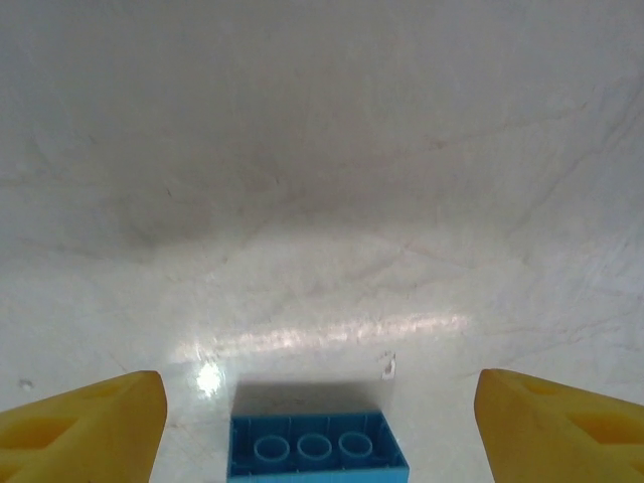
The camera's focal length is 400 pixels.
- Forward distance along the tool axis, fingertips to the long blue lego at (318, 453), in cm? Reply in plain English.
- About 3.0 centimetres, forward only.
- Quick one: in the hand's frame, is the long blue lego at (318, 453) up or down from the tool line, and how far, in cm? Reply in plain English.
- Go 6.3 centimetres down.
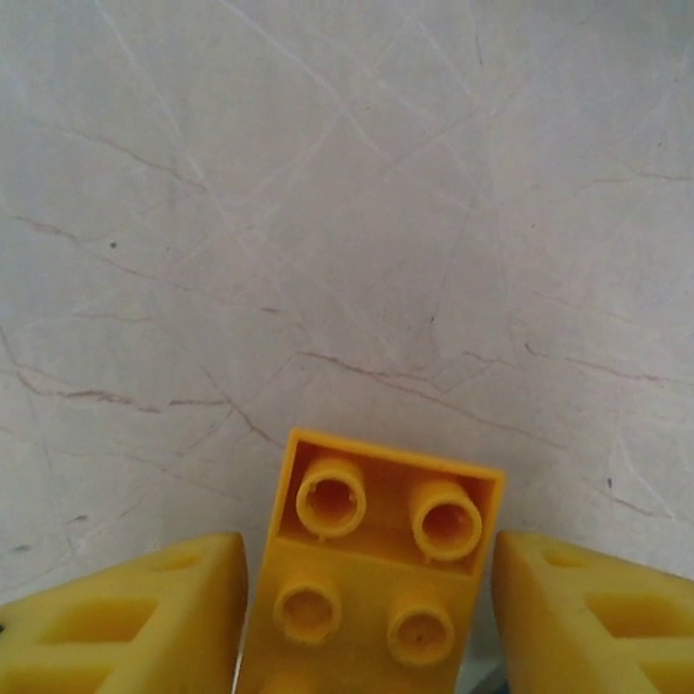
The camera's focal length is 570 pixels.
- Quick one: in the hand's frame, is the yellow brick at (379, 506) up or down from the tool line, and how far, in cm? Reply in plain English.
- Go 1.4 centimetres up.
